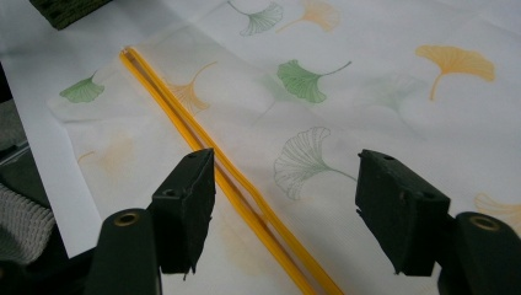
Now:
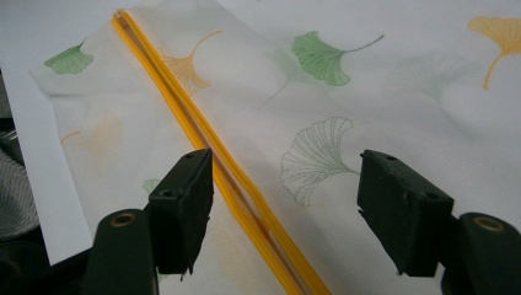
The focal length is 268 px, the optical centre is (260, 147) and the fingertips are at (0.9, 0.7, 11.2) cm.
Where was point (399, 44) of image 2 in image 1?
[364, 68]
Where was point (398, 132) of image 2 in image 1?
[367, 136]
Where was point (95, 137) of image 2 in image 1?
[108, 155]
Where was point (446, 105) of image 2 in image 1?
[403, 114]
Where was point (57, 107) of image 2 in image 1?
[71, 132]
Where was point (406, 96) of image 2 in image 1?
[371, 108]
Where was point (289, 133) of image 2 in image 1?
[279, 142]
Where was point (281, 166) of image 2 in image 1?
[274, 169]
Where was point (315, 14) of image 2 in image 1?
[294, 46]
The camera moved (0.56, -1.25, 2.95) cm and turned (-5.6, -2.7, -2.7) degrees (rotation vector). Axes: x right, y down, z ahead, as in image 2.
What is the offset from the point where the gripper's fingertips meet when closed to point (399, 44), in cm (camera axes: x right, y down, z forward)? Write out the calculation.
Match in image 1: (364, 68)
Lens distortion: small, but there's too little parallax to triangulate reliably
Depth ≈ 17.3 cm
Right of the camera = (x - centre x) · depth / focal length = (399 - 260) · 17.3 / 268 = 9.0 cm
Down from the camera = (y - centre y) · depth / focal length = (44 - 147) · 17.3 / 268 = -6.6 cm
From the fingertips = (right, down, depth) - fingertips = (9.0, -6.6, 17.3) - (0.9, 0.7, 11.2) = (8.1, -7.3, 6.1) cm
Would closing now pinch that exact spot? no
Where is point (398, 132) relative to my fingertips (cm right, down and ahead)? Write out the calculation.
Match in image 1: (367, 136)
Lens distortion: small
With the camera's turn undone = (367, 136) rotated by (5.6, 2.7, 2.7) degrees = (384, 115)
Shift in y = 115 - 132 = -17 px
Pixels from centre = 115 - 147 = -32 px
Depth = (focal length · move down - pixels from centre · move ahead) / shift = (268 · (-1.25) - (-32) · 2.95) / (-17) = (-335 - (-94.4)) / (-17) = -240.6 / (-17) = 14.2 cm
Right of the camera = (x - centre x) · depth / focal length = (398 - 260) · 14.2 / 268 = 7.3 cm
Down from the camera = (y - centre y) · depth / focal length = (132 - 147) · 14.2 / 268 = -0.8 cm
From the fingertips = (right, down, depth) - fingertips = (7.3, -0.8, 14.2) - (0.9, 0.7, 11.2) = (6.4, -1.5, 3.0) cm
Would closing now pinch that exact spot? no
